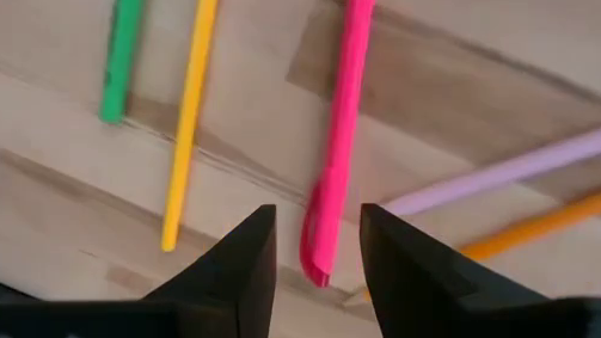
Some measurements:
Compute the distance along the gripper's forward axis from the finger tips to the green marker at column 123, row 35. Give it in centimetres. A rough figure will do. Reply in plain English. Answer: The remaining forward travel before the fingers are even with the green marker at column 123, row 35 is 6 centimetres.
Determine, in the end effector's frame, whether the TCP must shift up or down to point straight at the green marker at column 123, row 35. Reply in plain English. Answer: In the end effector's frame, pointing straight at the green marker at column 123, row 35 requires the gripper to move up.
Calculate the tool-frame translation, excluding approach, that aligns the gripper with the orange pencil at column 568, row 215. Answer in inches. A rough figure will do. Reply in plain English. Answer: To line the gripper up with the orange pencil at column 568, row 215 in its own frame, it should move 4 inches to the right and 1 inch down.
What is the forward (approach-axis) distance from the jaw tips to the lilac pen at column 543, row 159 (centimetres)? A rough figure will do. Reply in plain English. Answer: To be level with the lilac pen at column 543, row 159, the gripper must still advance 5 centimetres.
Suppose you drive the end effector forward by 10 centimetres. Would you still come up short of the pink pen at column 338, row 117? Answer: no
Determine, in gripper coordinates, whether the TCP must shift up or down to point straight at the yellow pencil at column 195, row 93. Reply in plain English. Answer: To aim directly at the yellow pencil at column 195, row 93, the end effector must shift, in its own frame, up.
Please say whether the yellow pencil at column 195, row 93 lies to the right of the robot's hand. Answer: no
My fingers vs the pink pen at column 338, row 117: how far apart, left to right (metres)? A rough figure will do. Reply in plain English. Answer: The lateral move that lines the hand up with the pink pen at column 338, row 117 is 0.01 metres to the right.
